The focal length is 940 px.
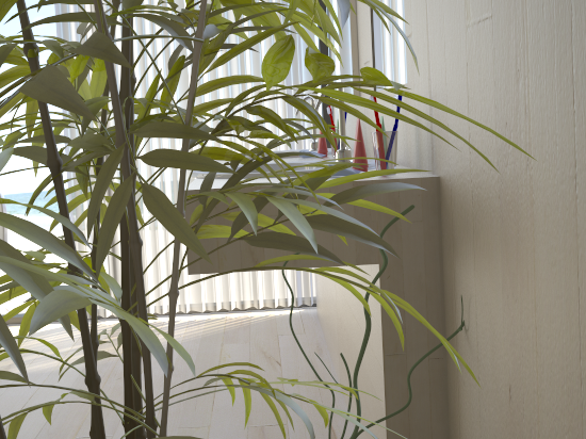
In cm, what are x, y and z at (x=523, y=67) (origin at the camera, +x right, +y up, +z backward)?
(32, 21, -131)

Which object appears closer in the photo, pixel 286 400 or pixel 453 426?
pixel 286 400

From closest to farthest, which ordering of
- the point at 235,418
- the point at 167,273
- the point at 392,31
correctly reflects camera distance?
the point at 392,31 < the point at 235,418 < the point at 167,273

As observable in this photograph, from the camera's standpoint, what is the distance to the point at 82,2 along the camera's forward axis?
0.76 metres

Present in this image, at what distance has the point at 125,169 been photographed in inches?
30.2

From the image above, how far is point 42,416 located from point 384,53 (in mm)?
1584

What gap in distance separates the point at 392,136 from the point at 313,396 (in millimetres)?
1312

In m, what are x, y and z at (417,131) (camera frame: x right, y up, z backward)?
(0.29, 0.20, -2.20)

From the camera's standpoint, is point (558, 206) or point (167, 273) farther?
point (167, 273)

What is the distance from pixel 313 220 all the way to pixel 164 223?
190 mm

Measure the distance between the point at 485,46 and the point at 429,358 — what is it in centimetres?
75

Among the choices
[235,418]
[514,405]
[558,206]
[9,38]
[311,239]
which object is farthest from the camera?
[235,418]

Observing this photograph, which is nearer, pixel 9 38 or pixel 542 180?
pixel 9 38

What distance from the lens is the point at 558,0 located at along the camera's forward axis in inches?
45.0

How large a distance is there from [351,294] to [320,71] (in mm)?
2060

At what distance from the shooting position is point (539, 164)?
1261mm

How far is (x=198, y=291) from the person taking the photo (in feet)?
14.6

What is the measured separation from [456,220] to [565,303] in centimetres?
64

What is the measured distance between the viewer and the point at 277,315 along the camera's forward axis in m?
4.45

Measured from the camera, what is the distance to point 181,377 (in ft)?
11.3

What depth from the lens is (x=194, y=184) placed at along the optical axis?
210 cm

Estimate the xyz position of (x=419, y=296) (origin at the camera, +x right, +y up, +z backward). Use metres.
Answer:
(0.26, -0.16, -1.98)

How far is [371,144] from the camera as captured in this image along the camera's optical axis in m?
3.08
